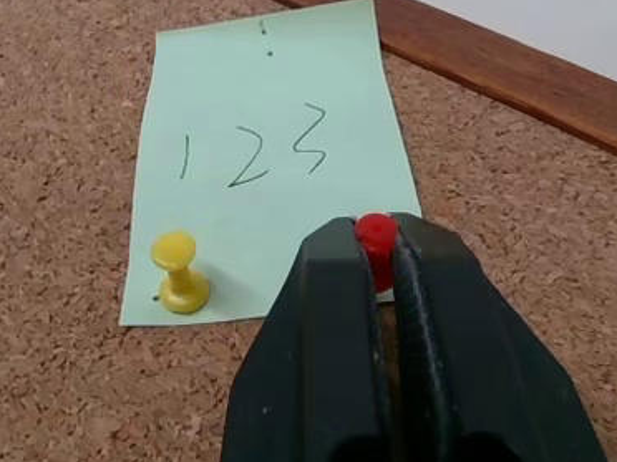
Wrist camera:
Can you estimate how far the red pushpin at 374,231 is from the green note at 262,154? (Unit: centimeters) about 3.3 cm
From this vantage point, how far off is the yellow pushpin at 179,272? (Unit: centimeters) about 9.8 cm
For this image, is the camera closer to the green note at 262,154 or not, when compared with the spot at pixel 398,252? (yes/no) no
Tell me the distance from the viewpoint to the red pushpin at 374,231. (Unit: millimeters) about 97 mm
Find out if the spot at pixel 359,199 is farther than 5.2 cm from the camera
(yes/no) yes
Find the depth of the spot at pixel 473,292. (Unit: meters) about 0.077 m
